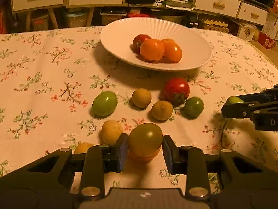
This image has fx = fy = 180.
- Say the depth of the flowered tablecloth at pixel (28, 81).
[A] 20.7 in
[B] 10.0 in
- [B] 10.0 in
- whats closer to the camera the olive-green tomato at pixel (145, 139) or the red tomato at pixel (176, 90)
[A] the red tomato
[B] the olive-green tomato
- [B] the olive-green tomato
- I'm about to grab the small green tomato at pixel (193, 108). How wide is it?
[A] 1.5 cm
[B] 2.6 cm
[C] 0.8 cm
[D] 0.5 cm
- [B] 2.6 cm
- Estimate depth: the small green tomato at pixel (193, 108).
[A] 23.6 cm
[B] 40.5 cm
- [A] 23.6 cm
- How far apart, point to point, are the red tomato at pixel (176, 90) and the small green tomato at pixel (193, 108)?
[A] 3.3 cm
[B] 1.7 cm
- [A] 3.3 cm
